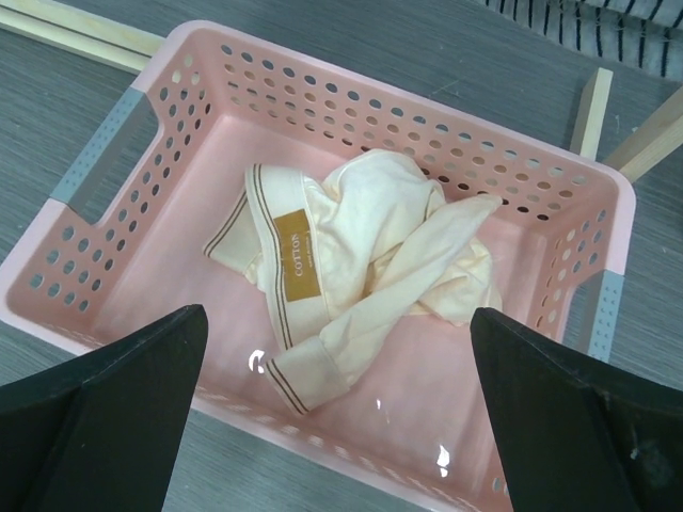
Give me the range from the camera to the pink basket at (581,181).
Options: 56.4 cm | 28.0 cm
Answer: 28.0 cm
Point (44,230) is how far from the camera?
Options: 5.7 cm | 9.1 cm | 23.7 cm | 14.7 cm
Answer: 23.7 cm
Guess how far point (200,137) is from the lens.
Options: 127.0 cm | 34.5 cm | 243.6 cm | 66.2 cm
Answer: 34.5 cm
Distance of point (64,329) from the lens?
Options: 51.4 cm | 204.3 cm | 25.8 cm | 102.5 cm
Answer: 25.8 cm
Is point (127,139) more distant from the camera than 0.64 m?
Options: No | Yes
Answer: No
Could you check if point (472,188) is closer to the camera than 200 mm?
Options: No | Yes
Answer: No
